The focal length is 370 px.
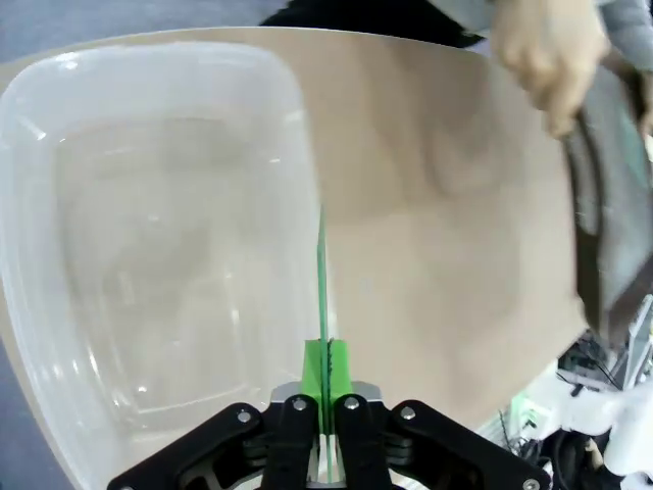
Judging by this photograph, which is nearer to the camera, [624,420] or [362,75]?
[362,75]

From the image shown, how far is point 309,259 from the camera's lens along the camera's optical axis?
1.189 feet

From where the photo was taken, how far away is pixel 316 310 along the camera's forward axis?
0.37 metres

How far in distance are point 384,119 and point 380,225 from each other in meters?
0.12

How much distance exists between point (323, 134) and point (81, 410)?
0.36m

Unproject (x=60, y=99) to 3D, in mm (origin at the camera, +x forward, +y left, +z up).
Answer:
(227, 219, 123)

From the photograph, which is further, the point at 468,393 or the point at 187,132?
the point at 468,393

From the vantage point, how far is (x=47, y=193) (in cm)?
24.0

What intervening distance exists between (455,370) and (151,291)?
0.41 meters

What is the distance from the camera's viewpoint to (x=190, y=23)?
39.51 inches

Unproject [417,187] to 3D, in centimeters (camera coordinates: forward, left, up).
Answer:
(42.7, -10.8, 7.5)

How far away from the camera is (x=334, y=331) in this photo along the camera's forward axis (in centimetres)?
38.1

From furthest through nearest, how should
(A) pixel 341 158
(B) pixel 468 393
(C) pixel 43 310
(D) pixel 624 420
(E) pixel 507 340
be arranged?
(D) pixel 624 420 → (E) pixel 507 340 → (B) pixel 468 393 → (A) pixel 341 158 → (C) pixel 43 310

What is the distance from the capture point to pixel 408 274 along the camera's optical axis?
1.401ft

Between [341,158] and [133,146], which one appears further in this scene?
[341,158]

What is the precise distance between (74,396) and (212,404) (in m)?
0.13

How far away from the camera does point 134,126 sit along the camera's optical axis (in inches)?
10.73

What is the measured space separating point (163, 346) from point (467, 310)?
1.283 feet

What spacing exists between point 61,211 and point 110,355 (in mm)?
130

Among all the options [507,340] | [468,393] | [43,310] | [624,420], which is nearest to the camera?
[43,310]

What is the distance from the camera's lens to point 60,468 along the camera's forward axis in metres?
0.24

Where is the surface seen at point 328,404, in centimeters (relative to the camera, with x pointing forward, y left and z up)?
(11.6, 0.0, -5.2)

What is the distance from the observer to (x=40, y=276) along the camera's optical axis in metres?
0.24
